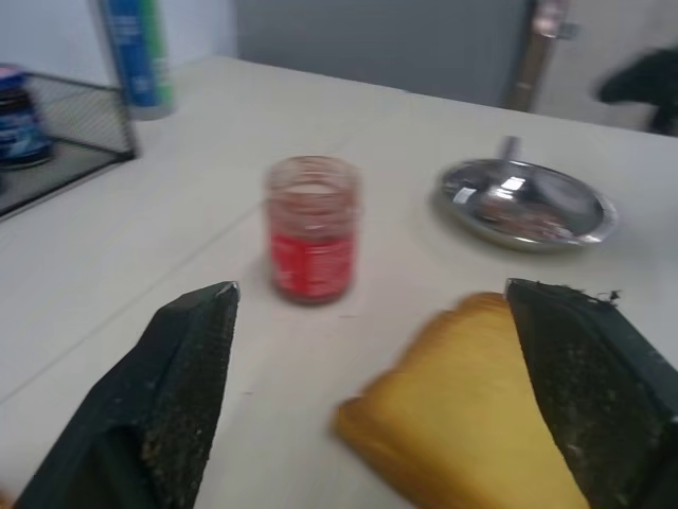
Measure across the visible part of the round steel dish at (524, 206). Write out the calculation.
Physical span ~ 13.5 cm
Endpoints: (440, 188), (615, 227)
Span in the image = sqrt((615 - 440)**2 + (227 - 188)**2) = 179 px
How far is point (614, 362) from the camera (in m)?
0.064
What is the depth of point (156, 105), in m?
0.504
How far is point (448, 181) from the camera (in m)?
0.363
